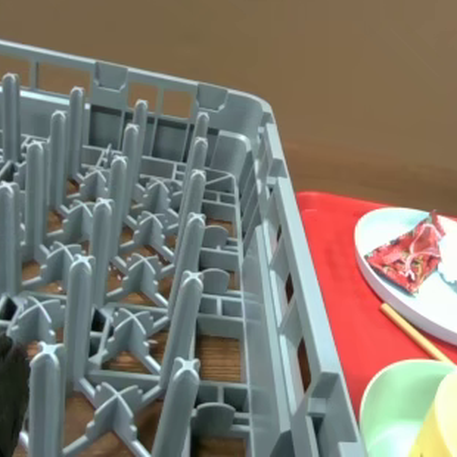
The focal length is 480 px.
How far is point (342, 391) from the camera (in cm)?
18.7
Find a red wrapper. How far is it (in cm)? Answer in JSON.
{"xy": [403, 260], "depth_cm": 43.6}
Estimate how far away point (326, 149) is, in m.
0.659
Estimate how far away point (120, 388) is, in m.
0.265
